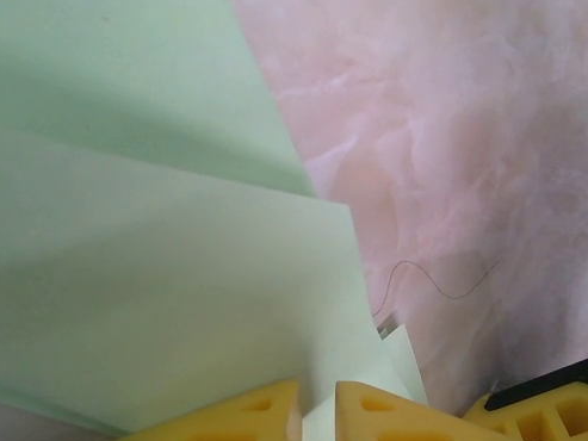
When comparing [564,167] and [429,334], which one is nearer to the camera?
[429,334]

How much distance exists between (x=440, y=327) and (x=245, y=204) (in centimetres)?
7.1

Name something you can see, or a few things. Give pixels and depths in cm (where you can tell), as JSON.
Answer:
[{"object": "thin dark thread", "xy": [455, 298]}, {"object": "pale green paper", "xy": [119, 241], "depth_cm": 7.0}]

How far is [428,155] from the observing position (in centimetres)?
11.2

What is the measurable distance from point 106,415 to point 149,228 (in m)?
0.029

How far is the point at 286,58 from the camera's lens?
8.4 centimetres

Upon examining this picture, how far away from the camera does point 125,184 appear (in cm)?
7.0

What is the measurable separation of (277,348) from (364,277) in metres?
0.027

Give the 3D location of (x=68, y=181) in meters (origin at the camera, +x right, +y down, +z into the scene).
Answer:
(-0.031, -0.005, 0.065)

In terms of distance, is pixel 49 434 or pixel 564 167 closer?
pixel 49 434

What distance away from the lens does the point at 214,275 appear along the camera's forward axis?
3.11 inches

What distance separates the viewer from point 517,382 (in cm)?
15.6

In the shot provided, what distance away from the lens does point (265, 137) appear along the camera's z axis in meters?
0.084

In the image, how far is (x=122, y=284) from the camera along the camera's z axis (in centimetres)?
7.1

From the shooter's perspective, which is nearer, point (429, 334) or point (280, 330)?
point (280, 330)

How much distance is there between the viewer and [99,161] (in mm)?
67

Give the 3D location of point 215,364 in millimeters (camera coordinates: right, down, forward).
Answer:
(-14, 25, 81)
